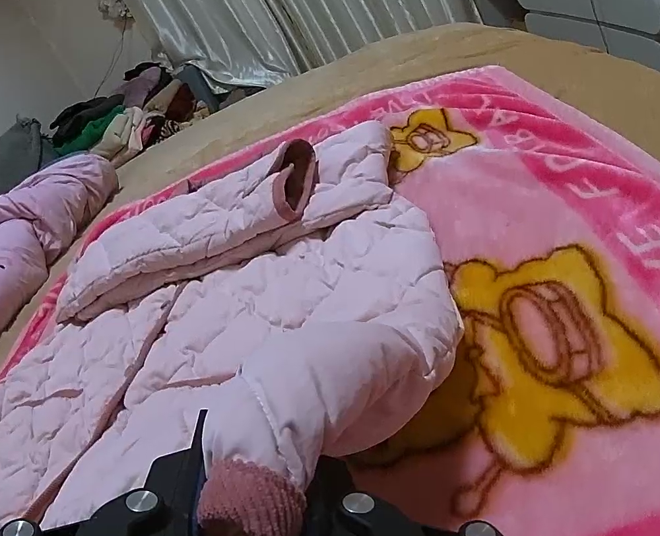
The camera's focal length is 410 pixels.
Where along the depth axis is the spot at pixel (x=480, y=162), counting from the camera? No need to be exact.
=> Roughly 0.42 m.
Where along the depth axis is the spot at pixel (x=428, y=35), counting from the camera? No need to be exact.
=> Roughly 1.29 m.
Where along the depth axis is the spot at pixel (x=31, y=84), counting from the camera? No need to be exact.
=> Roughly 2.06 m.
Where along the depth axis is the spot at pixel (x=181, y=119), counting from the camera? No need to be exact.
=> Roughly 2.22 m.
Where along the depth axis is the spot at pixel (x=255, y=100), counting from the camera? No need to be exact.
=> Roughly 1.47 m.
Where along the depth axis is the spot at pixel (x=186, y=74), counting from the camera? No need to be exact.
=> Roughly 2.44 m.
